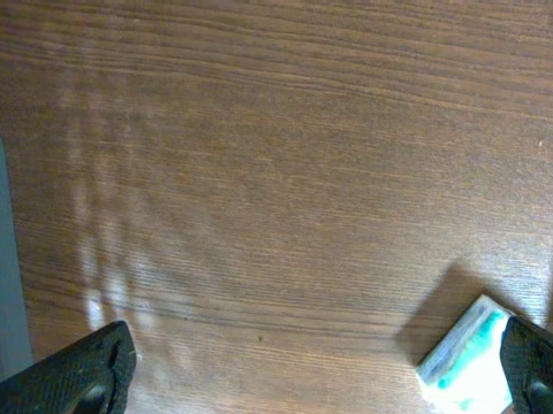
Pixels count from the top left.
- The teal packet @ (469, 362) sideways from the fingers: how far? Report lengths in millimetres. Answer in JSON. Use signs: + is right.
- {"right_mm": 97}
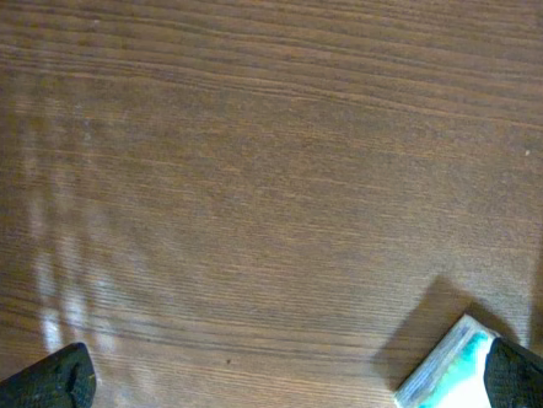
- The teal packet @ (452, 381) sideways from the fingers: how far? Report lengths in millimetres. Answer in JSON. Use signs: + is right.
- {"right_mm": 96}
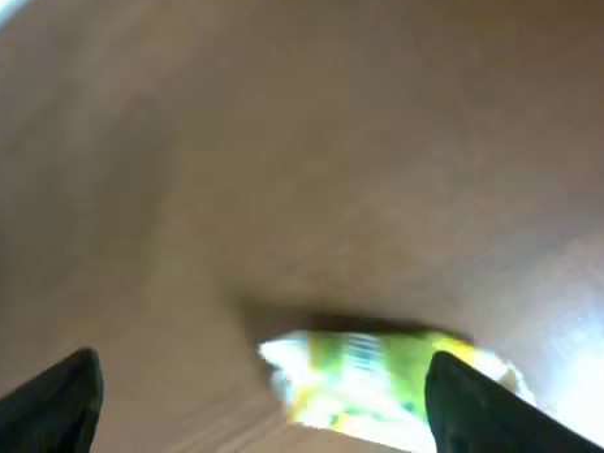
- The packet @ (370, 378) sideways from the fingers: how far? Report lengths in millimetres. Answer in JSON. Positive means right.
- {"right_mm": 67}
